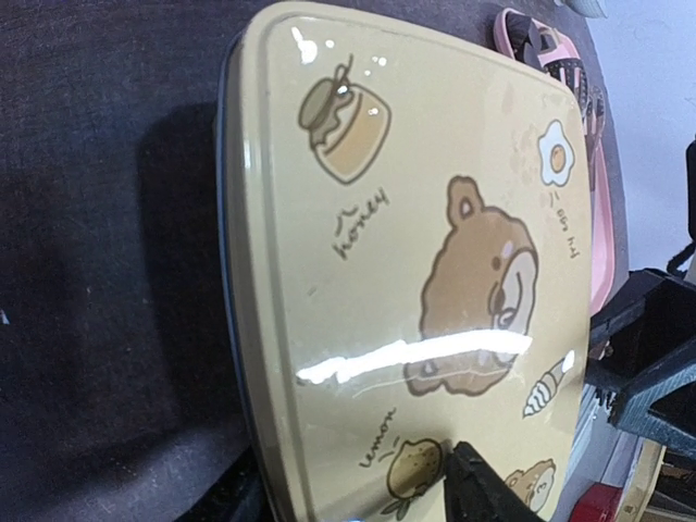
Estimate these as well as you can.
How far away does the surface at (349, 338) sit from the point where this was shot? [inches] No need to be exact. Maybe 3 in.
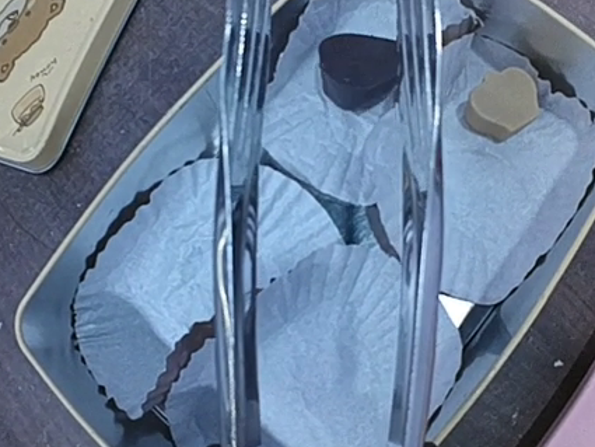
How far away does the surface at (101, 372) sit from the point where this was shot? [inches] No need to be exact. Maybe 6 in.
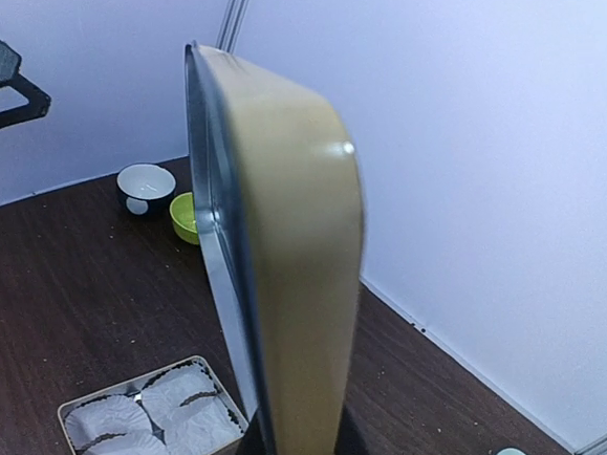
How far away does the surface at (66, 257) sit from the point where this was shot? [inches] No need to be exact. Maybe 19 in.
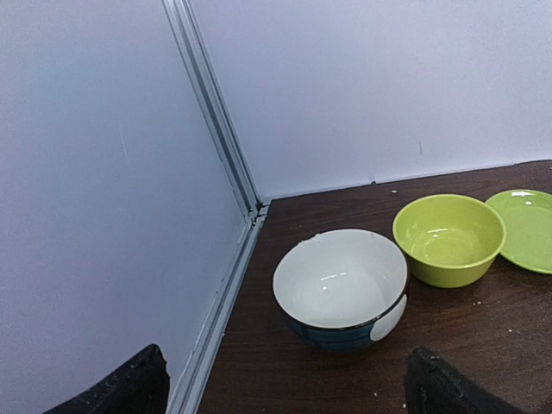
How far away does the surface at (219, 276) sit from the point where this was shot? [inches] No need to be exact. Maybe 16 in.
